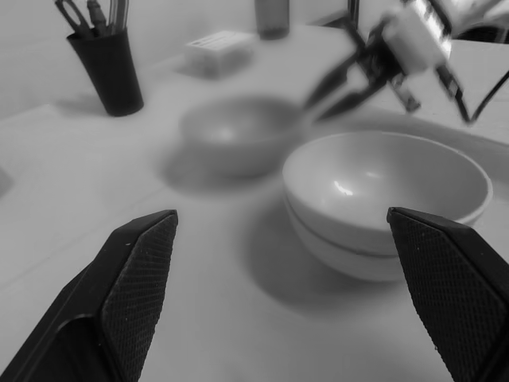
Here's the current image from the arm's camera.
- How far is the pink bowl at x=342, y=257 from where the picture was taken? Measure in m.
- approximately 0.197m
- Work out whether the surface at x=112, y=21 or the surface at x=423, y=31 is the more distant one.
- the surface at x=112, y=21
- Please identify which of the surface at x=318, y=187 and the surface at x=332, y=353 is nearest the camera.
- the surface at x=332, y=353
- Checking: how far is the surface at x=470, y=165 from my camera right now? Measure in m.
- approximately 0.223m
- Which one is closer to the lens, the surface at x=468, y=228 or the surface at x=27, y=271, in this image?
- the surface at x=468, y=228
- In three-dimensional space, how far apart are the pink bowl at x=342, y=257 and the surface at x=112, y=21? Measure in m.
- approximately 0.482m
